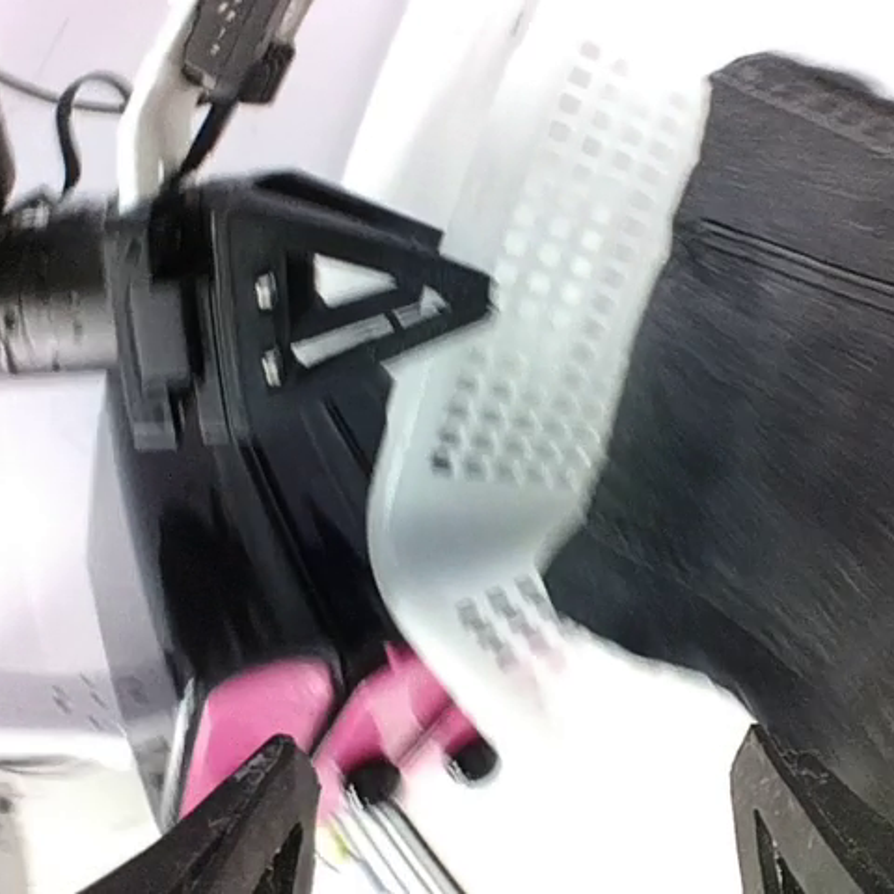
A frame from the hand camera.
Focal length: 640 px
Prompt: Check whether the caster wheel at (373, 783) sits less than 10 centimetres away from the jaw tips. Write 1 for yes and 0 for no.
Response: 0

Prompt: Should the hand be moved left or right to match up with the cloth at (861, 516)?
Response: right

Prompt: Estimate how much forward motion is left before the fingertips draw even with the cloth at (861, 516). [centimeters]
Response: roughly 8.1 centimetres

